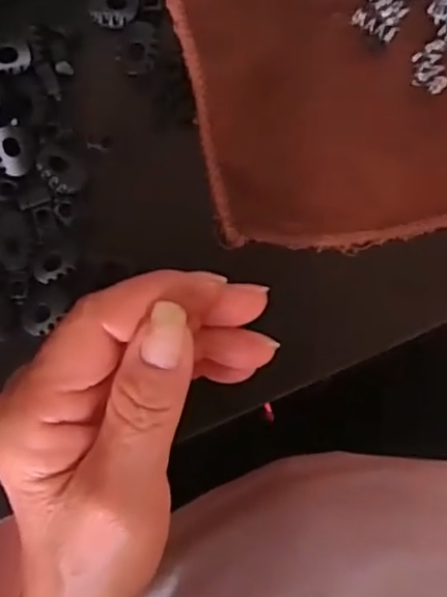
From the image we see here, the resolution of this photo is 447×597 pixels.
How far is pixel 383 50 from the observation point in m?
0.259

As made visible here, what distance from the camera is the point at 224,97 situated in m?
0.257

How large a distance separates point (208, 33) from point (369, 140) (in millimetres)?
77

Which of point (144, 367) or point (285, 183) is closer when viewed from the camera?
point (144, 367)

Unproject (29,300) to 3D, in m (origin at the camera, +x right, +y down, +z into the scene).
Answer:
(-0.078, 0.001, 0.264)

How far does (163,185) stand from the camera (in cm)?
30.4

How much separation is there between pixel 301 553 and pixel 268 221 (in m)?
0.176

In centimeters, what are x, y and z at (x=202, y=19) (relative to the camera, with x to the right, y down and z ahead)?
(-0.8, -11.1, 25.6)

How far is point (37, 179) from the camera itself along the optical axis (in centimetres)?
26.0

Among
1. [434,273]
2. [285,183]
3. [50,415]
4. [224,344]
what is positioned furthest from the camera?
[434,273]

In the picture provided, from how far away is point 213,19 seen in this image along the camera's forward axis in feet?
0.843

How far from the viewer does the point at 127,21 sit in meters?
0.255

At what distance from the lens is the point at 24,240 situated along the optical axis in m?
0.262

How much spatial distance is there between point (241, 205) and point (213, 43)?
0.215ft

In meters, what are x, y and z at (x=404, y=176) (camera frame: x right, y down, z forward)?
(0.073, -0.049, 0.266)

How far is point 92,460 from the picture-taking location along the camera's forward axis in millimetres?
201

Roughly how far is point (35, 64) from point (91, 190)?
0.054 metres

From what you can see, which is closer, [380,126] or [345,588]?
[380,126]

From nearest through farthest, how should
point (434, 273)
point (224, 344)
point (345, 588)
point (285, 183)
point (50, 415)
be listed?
point (50, 415) → point (224, 344) → point (285, 183) → point (345, 588) → point (434, 273)

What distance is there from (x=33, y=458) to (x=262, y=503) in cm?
21.0

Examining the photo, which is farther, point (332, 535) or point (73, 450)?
point (332, 535)

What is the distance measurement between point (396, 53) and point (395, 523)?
22.9cm

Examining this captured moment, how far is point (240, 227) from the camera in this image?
26.5 cm
